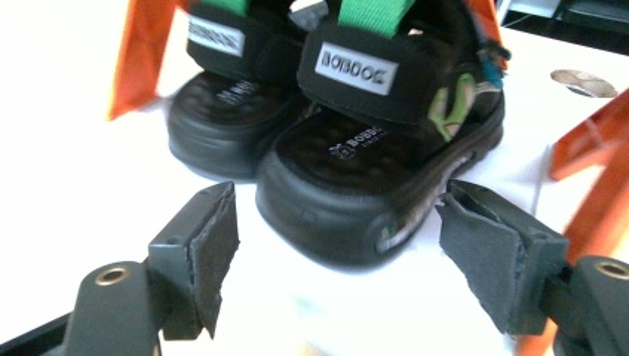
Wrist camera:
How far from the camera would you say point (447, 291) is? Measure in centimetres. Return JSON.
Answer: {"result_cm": 12.8}
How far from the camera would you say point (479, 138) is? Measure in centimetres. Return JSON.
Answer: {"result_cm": 15.9}
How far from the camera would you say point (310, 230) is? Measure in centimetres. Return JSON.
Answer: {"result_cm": 12.1}
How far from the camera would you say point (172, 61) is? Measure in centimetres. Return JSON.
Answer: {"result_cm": 27.1}
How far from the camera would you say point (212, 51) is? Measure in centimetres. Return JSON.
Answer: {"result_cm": 13.5}
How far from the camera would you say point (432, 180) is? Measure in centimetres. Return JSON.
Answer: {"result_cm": 13.4}
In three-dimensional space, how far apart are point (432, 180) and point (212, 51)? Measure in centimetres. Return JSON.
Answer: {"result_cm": 10.7}
